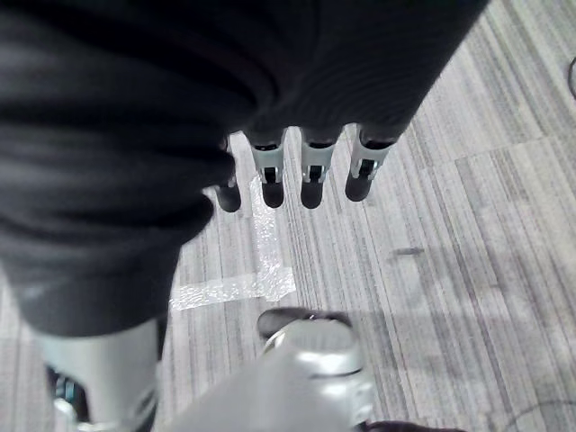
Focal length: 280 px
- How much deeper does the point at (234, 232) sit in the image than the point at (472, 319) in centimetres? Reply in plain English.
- The range offset of the point at (234, 232) beyond the point at (472, 319) is 15.4 cm.
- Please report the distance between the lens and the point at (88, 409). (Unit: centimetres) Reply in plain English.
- The photo places the point at (88, 409) at a depth of 7.9 cm.
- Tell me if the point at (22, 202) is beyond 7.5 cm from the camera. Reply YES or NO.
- NO
